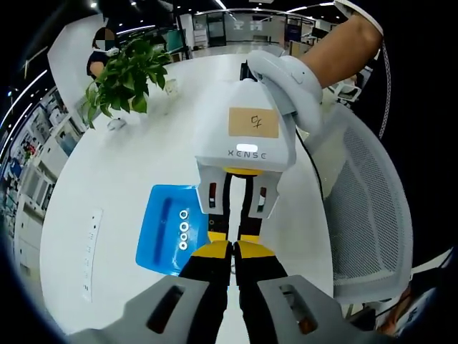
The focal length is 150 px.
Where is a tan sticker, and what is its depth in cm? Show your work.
Pixel: (247, 122)
Edges: (229, 121), (278, 124)
Span in pixels = √((278 - 229)² + (124 - 121)²) = 49 px
Real span ≈ 2.6 cm
Depth = focal length × real span / span in pixels = 150 × 2.6 / 49 = 8.0 cm
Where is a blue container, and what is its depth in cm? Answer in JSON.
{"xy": [159, 254], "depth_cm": 24.7}
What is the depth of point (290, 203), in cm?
30.1
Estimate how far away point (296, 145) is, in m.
0.396
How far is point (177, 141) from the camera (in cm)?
43.6
